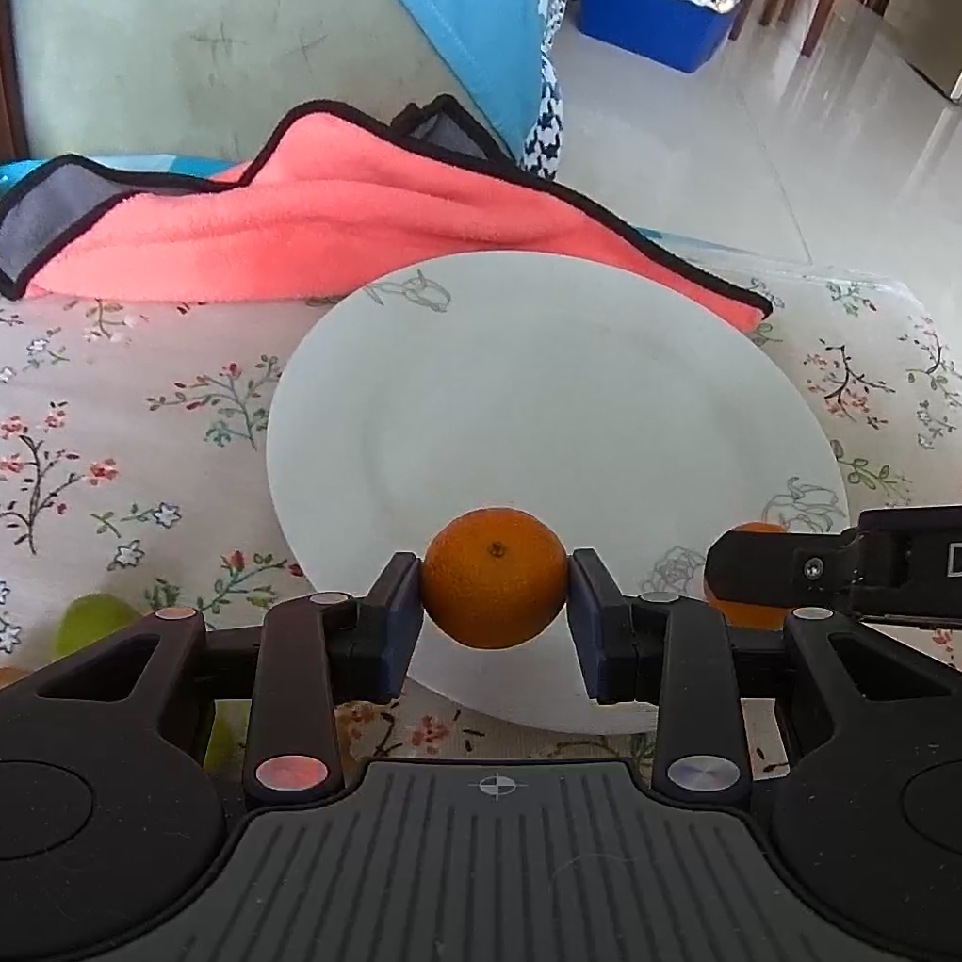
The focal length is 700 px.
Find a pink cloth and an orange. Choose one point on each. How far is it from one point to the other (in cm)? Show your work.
Pink cloth: pixel (338, 208), depth ≈ 28.3 cm
Orange: pixel (496, 570), depth ≈ 13.2 cm
Offset in the image plane ≈ 13.1 cm
Depth offset = 28.3 − 13.2 = 15.1 cm
Distance = √(offset in the image plane² + depth offset²) = √(13.1² + 15.1²) = 20.0 cm
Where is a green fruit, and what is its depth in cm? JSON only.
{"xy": [92, 617], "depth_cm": 15.2}
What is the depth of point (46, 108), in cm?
34.2
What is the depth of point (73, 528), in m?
0.189
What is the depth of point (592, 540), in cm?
22.2
